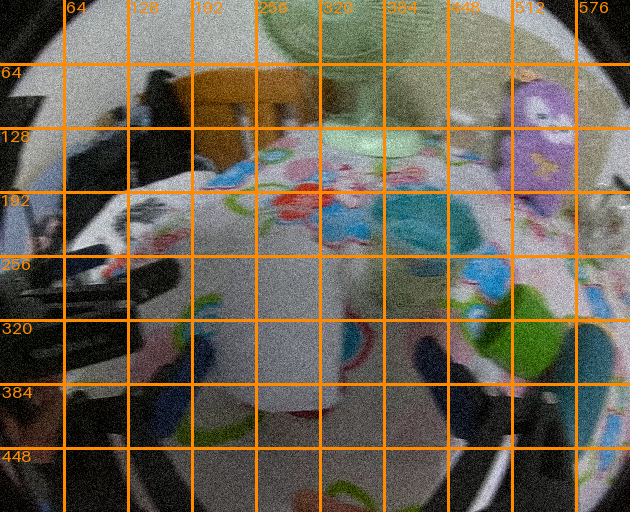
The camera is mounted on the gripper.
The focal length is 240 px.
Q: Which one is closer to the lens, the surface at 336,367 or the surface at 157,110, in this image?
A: the surface at 336,367
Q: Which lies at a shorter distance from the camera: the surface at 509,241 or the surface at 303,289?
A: the surface at 303,289
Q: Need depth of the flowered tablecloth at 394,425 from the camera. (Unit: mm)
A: ~114 mm
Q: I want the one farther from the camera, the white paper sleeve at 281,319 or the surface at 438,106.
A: the surface at 438,106
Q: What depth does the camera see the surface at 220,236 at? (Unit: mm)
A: ~215 mm
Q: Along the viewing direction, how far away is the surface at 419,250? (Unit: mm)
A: ~104 mm
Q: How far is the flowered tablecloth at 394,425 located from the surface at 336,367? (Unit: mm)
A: ~63 mm
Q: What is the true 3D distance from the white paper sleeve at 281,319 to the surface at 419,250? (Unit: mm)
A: ~68 mm
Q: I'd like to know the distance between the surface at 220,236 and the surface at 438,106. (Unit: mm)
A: ~417 mm
